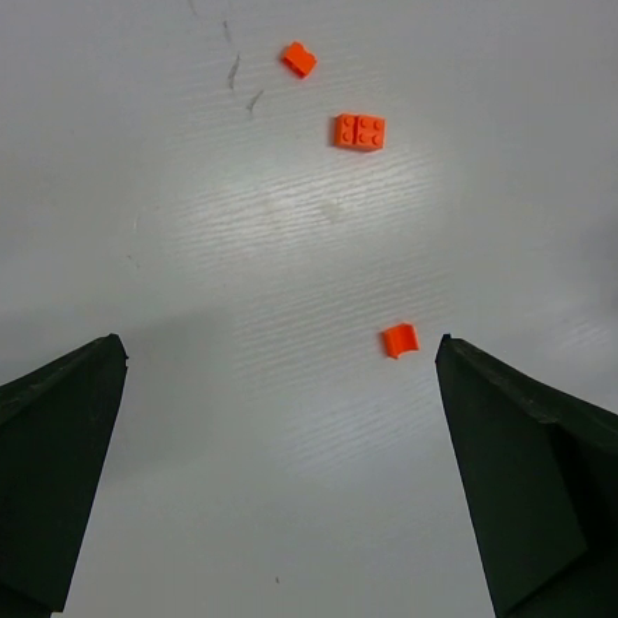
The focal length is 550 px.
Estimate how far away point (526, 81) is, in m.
0.339
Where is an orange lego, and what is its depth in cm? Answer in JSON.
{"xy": [358, 132], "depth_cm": 29.2}
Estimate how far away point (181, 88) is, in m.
0.268
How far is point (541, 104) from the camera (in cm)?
34.4
